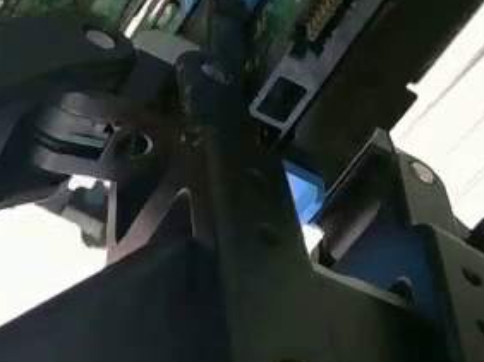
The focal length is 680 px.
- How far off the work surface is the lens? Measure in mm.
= 455
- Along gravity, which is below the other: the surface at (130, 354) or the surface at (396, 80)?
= surface at (396, 80)
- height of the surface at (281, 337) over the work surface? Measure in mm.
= 410
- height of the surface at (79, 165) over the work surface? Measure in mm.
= 373
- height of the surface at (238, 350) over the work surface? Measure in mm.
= 413
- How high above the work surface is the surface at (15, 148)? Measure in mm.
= 376
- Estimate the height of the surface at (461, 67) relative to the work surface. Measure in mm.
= 0
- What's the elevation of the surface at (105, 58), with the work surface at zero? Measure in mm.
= 363
